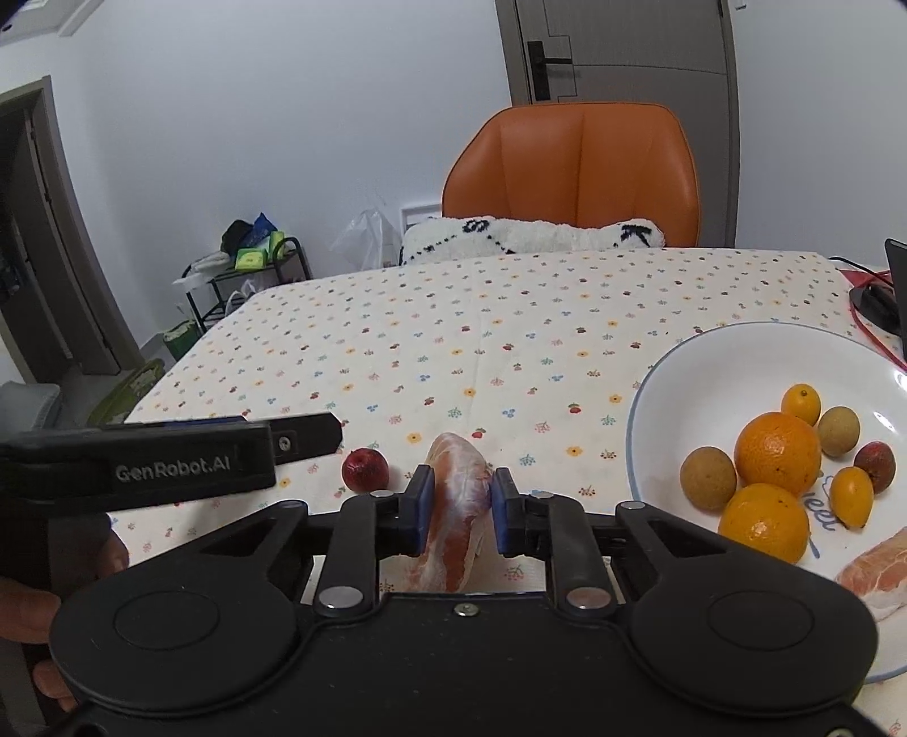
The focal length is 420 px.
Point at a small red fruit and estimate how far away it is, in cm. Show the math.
Location: (365, 469)
Opposite edges: (341, 474), (389, 466)
Apparent span = √((389 - 341)² + (474 - 466)²) = 49 px
True span ≈ 2.5 cm
Distance = focal length · true span / apparent span = 420 · 2.5 / 49 = 21.4 cm
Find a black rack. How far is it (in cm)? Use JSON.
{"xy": [244, 272], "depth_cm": 162.9}
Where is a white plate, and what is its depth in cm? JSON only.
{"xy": [737, 363], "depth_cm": 20.1}
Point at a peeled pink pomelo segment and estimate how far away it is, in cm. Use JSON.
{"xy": [458, 499], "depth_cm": 12.1}
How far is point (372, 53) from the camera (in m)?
1.238
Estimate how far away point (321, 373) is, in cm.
31.0
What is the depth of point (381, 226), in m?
1.481
